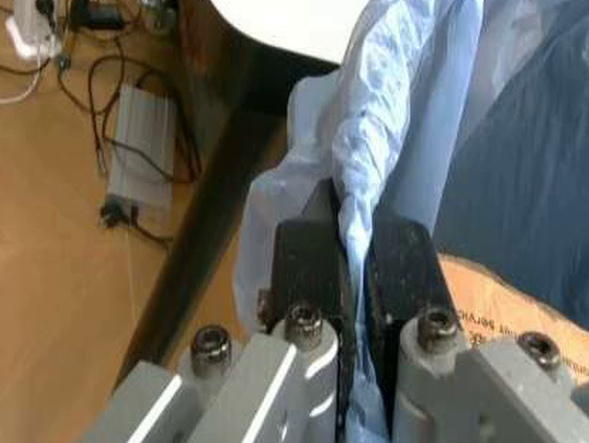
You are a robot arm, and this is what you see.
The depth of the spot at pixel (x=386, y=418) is 0.099 m.
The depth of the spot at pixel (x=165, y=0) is 1.206 m.
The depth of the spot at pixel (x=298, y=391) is 0.083 m.
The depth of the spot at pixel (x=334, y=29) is 0.247 m.
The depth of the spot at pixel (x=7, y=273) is 0.807 m.
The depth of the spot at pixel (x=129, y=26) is 1.166 m.
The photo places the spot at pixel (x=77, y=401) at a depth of 0.773 m.
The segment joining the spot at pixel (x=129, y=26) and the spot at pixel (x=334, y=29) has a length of 1.060 m.
